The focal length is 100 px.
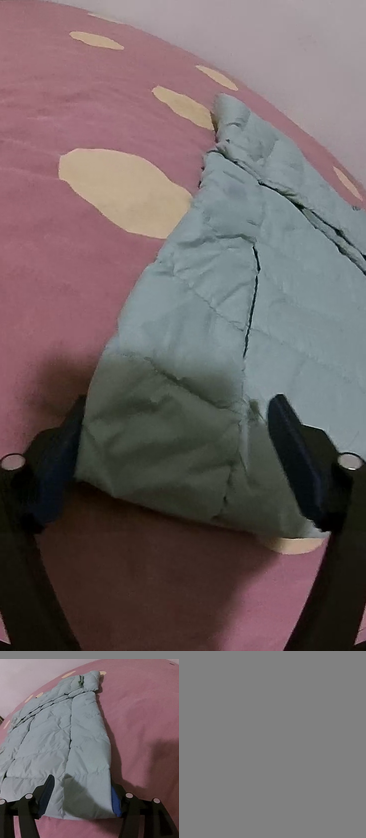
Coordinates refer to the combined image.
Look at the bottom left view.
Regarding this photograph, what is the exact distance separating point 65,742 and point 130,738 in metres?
0.10

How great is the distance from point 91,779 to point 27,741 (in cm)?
18.7

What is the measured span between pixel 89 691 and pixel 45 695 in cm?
26.9

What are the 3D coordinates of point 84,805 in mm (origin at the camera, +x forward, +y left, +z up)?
(90, 4, -58)

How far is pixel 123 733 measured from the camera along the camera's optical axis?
14.1 centimetres

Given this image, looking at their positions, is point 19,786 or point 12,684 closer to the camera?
point 19,786

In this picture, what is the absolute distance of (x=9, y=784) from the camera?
141 mm

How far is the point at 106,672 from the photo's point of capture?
31.2 centimetres

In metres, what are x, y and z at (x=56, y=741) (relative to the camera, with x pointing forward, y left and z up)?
(0.165, 0.056, 0.012)

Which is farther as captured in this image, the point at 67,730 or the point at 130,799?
the point at 67,730

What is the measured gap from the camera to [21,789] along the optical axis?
4.98 inches

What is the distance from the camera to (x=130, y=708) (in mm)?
164

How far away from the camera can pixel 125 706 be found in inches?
6.75

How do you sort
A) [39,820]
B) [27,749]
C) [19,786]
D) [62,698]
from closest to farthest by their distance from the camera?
[39,820] → [19,786] → [27,749] → [62,698]

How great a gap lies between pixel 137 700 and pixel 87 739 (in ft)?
0.44

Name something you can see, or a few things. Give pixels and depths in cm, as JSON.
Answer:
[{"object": "pale blue quilted puffer jacket", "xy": [48, 743], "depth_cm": 17.1}, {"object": "pink bedspread", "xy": [151, 723], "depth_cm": 13.1}]

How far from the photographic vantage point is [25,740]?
0.712 feet

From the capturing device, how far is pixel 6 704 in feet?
2.52
